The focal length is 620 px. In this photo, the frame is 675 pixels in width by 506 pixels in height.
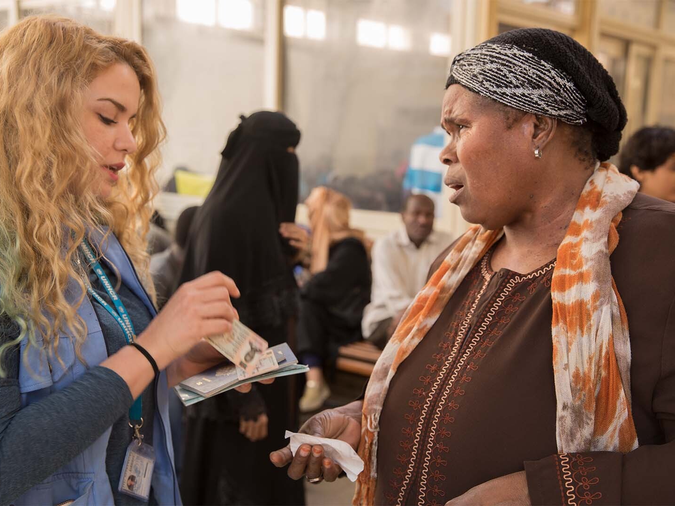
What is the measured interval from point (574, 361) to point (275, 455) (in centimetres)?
68

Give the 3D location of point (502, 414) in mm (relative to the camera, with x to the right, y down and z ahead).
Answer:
(339, 332, 1288)

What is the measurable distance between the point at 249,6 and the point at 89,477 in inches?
236

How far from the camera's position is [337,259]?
5.10 m

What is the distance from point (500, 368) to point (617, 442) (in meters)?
0.25

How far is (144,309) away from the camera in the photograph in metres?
1.64

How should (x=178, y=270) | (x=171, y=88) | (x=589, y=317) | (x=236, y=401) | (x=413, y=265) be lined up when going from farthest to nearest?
(x=171, y=88), (x=413, y=265), (x=178, y=270), (x=236, y=401), (x=589, y=317)

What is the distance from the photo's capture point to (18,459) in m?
1.20

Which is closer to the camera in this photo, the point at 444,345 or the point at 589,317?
the point at 589,317

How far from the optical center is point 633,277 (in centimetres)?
124

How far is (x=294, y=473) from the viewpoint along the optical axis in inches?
56.0

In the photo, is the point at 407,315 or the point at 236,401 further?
the point at 236,401

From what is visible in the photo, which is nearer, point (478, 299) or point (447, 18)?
point (478, 299)

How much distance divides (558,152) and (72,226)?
1110 mm

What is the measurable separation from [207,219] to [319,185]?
3.51m

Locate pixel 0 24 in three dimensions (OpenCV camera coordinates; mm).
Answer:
(-1064, -722, 1959)

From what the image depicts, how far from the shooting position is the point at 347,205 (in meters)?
5.44

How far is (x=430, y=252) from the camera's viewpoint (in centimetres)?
471

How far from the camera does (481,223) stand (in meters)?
1.50

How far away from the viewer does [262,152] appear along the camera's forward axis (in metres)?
2.94

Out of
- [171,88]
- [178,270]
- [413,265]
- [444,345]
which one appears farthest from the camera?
[171,88]

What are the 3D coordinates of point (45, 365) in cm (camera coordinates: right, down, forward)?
(-61, 23, 128)

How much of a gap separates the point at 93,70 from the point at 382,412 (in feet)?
3.62
